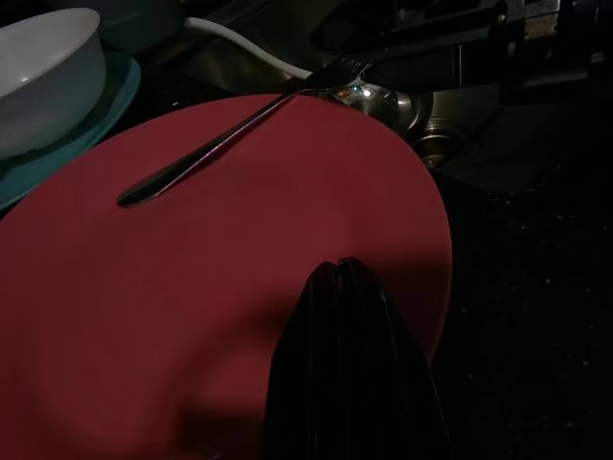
> depth of pixel 171,159
Give it in inches. Answer in JSON.
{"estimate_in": 8.7}
> Tell me by how much pixel 89,185 is farther from the camera than pixel 149,443. Give it in inches. Answer in JSON.
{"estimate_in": 3.5}
> How far is pixel 213,144 from where the picture was taken, in inches? Answer in JSON.
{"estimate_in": 8.4}
> please estimate depth for pixel 124,102
Give it in inches. Answer in JSON.
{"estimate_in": 10.6}
> What's the camera depth reading for pixel 381,60, in inches? Answer in JSON.
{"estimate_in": 7.0}
> Under 10 in from the camera, pixel 422,244? Answer in JSON.
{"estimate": true}
